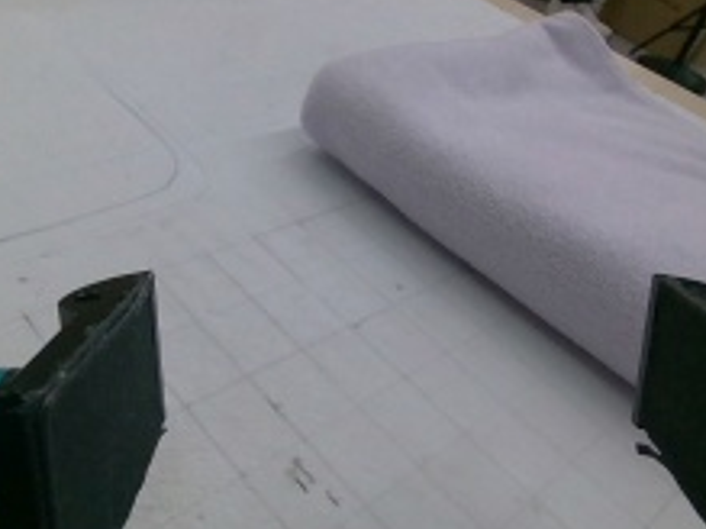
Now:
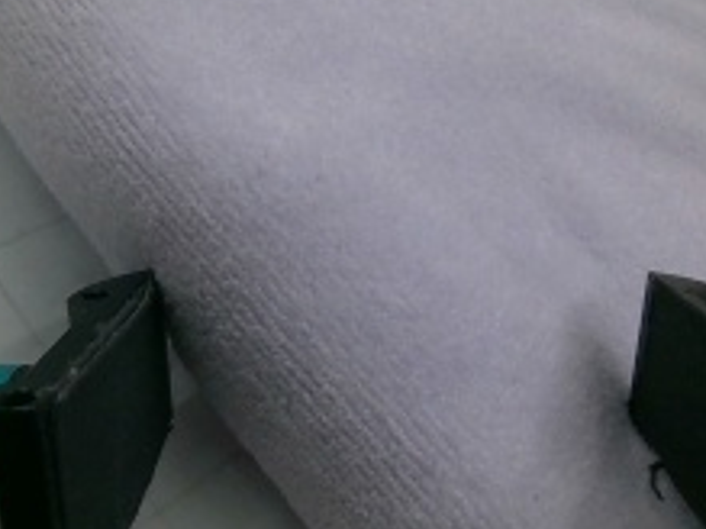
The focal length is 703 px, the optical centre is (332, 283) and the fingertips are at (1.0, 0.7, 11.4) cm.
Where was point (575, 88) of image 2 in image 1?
[579, 137]
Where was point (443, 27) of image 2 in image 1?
[514, 116]
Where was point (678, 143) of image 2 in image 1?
[634, 155]
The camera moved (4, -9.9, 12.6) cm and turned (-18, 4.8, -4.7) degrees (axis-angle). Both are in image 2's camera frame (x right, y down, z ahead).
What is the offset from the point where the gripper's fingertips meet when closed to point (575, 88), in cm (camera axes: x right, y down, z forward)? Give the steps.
Match in image 1: (579, 137)
Lens distortion: small
With the camera's turn undone = (579, 137) rotated by (18, -4.8, 4.7) degrees = (561, -88)
Disparity in y = -88 − 88 = -176 px
Pixels from centre = -88 − 283 = -371 px
Depth = (focal length × move down − pixels from centre × move ahead) / disparity = (703 × (-9.9) − (-371) × 12.6) / (-176) = (-6959.7 − (-4674.6)) / (-176) = -2285.1 / (-176) = 13.0 cm
Right of the camera = (x − centre x) × depth / focal length = (575 − 332) × 13.0 / 703 = 4.5 cm
Down from the camera = (y − centre y) × depth / focal length = (88 − 283) × 13.0 / 703 = -3.6 cm
Offset = (right, down, depth) − fingertips = (4.5, -3.6, 13.0) − (1.0, 0.7, 11.4) = (3.5, -4.3, 1.6) cm
Between the fingers? no
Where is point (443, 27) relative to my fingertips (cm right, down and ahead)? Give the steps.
Match in image 1: (514, 116)
Lens distortion: small
With the camera's turn undone = (514, 116) rotated by (18, -4.8, 4.7) degrees = (496, -123)
Disparity in y = -123 − 27 = -150 px
Pixels from centre = -123 − 283 = -406 px
Depth = (focal length × move down − pixels from centre × move ahead) / disparity = (703 × (-9.9) − (-406) × 12.6) / (-150) = (-6959.7 − (-5115.6)) / (-150) = -1844.1 / (-150) = 12.3 cm
Right of the camera = (x − centre x) × depth / focal length = (443 − 332) × 12.3 / 703 = 1.9 cm
Down from the camera = (y − centre y) × depth / focal length = (27 − 283) × 12.3 / 703 = -4.5 cm
Offset = (right, down, depth) − fingertips = (1.9, -4.5, 12.3) − (1.0, 0.7, 11.4) = (0.9, -5.2, 0.9) cm
Between the fingers? no
